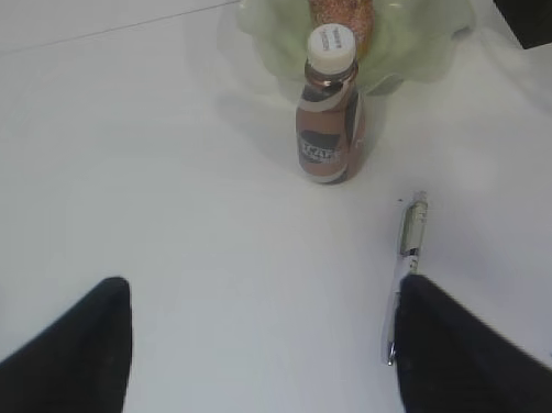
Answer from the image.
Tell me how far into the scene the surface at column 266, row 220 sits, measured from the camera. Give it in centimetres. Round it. 48 centimeters
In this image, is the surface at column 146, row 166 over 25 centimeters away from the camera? yes
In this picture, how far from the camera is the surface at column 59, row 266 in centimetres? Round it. 48 centimeters
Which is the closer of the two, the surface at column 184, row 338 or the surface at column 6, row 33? the surface at column 184, row 338
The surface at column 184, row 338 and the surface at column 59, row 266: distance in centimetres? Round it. 13 centimeters
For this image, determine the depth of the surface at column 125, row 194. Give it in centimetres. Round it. 50 centimeters
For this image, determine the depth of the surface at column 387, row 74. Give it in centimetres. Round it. 50 centimeters
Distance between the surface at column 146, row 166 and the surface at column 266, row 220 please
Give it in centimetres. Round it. 13 centimeters
